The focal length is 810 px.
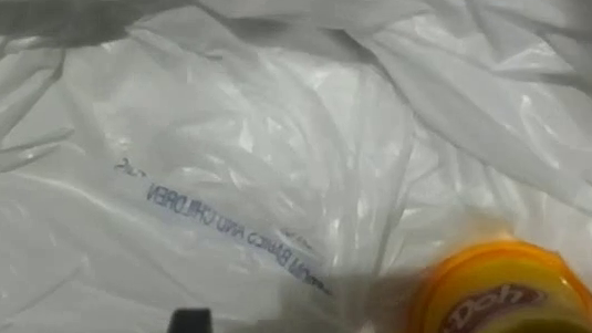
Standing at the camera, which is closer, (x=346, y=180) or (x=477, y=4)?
(x=477, y=4)

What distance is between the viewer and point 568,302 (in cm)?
21.1

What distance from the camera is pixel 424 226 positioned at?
0.230m

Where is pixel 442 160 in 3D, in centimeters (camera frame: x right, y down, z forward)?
(4.0, -0.1, 22.7)

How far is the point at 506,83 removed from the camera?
0.213 m

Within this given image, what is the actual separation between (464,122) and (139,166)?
0.091 m

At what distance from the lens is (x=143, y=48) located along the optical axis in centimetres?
22.9

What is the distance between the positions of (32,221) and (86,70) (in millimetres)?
47

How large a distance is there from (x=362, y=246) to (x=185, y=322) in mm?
93

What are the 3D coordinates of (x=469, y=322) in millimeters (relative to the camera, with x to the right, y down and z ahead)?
(43, 39, 201)

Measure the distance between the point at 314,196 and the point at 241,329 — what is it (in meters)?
0.043

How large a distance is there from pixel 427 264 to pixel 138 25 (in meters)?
0.105

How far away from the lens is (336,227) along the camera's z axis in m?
0.230

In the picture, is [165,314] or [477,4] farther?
[165,314]

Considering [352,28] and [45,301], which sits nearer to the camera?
[352,28]

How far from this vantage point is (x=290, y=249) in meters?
0.231

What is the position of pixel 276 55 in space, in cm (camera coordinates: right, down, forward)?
(-0.6, -3.0, 22.7)

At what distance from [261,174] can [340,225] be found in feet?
0.087

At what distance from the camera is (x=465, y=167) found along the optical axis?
0.226 metres

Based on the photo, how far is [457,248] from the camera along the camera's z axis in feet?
0.760

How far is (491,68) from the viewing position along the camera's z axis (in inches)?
8.33
